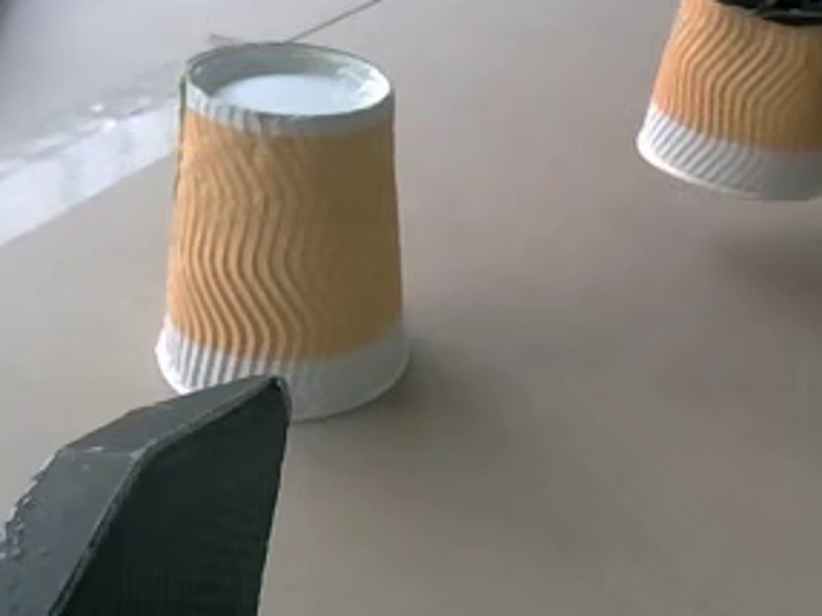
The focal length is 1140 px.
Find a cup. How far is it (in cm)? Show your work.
Pixel: (282, 287)
Endpoints: (172, 220), (398, 240)
Size in the image = sqrt((398 - 172)**2 + (240 - 220)**2) = 227 px
True size ~ 5.8 cm
Distance from the camera = focal length * true size / size in the image = 1140 * 5.8 / 227 = 29.1 cm
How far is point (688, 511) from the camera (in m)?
0.29
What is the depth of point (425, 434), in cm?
30.7
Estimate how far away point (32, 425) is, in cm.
28.1
